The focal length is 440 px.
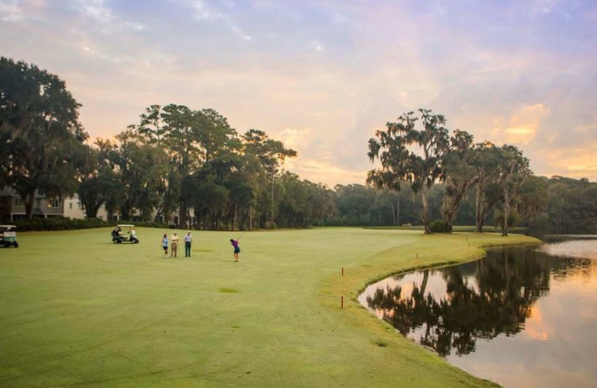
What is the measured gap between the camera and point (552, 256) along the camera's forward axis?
43.9 metres

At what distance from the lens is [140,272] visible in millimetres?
22773

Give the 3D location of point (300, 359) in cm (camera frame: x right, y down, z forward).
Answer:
(6, 383, 1021)

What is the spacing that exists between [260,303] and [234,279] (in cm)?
533

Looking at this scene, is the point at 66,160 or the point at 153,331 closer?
the point at 153,331

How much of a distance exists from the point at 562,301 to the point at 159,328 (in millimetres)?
19715

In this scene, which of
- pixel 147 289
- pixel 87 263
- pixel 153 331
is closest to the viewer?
pixel 153 331

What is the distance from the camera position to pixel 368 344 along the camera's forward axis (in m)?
12.0

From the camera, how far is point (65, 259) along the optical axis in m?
27.5

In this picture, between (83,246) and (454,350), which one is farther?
(83,246)

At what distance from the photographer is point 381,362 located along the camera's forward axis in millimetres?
10523

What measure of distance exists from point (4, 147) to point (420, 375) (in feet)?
172

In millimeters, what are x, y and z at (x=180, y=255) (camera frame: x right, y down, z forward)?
(-8574, 4441, 32086)

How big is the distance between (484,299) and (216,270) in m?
14.3

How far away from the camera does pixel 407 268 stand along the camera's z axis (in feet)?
105

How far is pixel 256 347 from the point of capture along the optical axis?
35.7 feet

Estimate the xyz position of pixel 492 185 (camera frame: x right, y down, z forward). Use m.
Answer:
(33.62, -1.49, 75.48)

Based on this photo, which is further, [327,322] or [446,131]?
[446,131]

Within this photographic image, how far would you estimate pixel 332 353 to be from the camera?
10903mm

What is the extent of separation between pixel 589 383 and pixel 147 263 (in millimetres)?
22623

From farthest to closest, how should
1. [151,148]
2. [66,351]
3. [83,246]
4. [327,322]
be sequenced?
[151,148], [83,246], [327,322], [66,351]

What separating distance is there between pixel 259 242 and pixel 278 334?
34914mm

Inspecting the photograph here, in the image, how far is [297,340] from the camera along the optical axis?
1180 centimetres
